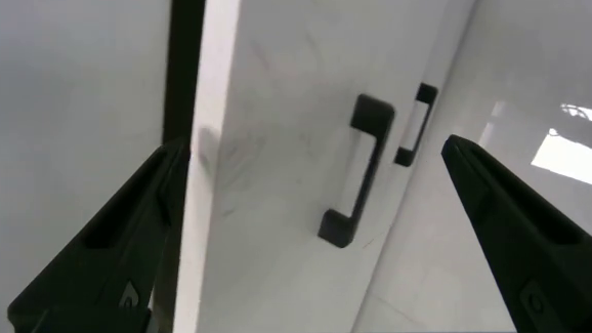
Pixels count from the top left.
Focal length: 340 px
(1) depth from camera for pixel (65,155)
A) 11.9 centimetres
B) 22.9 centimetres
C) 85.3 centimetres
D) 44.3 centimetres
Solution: A)
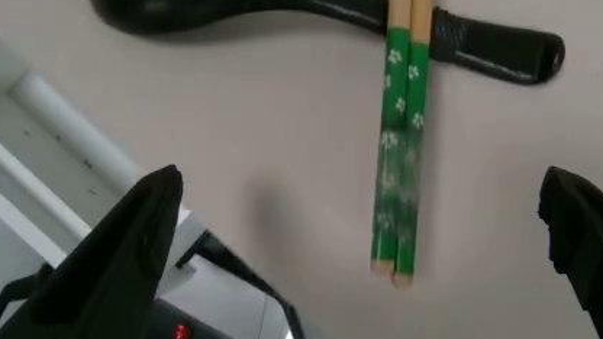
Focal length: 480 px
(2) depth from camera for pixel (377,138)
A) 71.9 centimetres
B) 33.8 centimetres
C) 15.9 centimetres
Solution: C)
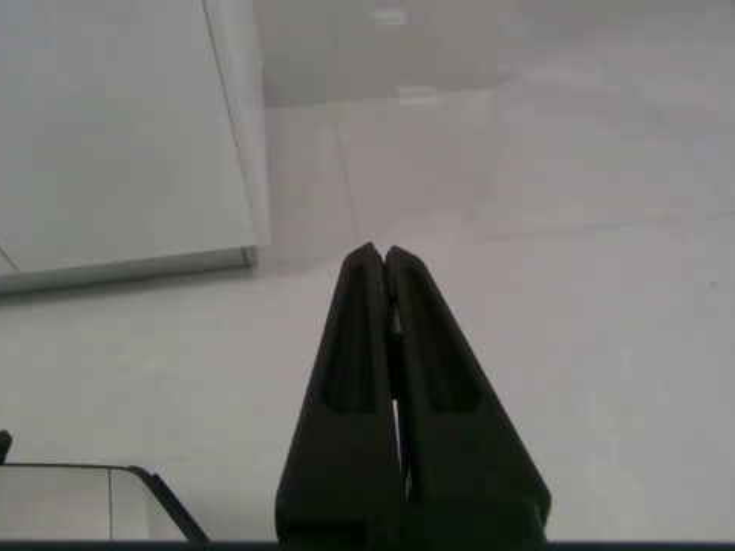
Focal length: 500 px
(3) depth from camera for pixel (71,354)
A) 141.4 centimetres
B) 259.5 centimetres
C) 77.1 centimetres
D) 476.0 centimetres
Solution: C)
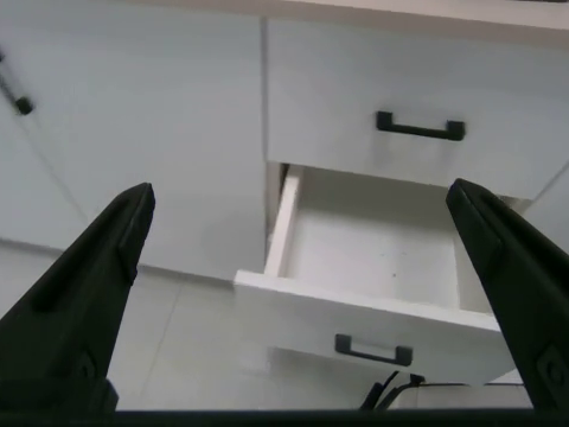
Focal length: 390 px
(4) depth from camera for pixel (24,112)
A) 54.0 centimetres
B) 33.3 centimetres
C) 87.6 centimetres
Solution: A)
